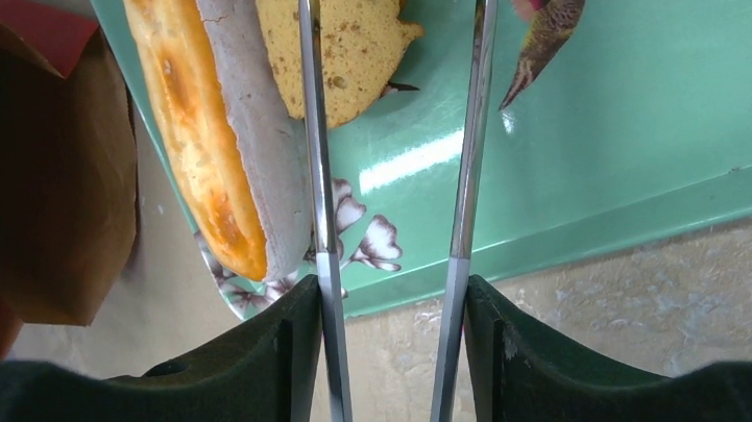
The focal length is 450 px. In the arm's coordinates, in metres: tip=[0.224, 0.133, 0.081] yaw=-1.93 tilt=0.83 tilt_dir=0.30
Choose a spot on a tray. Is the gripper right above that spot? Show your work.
Tray: at (661, 139)
Spot straight below the gripper: (476, 238)
Error right in the picture ≈ 0.067 m
Error up in the picture ≈ 0.046 m
Picture right, in the arm's axes = (cos(yaw), sin(yaw)) = (cos(-1.93), sin(-1.93)) = (-0.352, -0.936)
Picture up, in the arm's axes = (-sin(yaw), cos(yaw)) = (0.936, -0.352)
Move = error right × picture right + error up × picture up = 0.067 × (-0.352, -0.936) + 0.046 × (0.936, -0.352) = (0.019, -0.079) m
Goal = tip + move = (0.224, 0.133) + (0.019, -0.079) = (0.243, 0.054) m
Length of the move = √(0.019² + (-0.079)²) = 0.081 m
Lined up (within 0.02 m)? 0.081 ≥ 0.02, so no
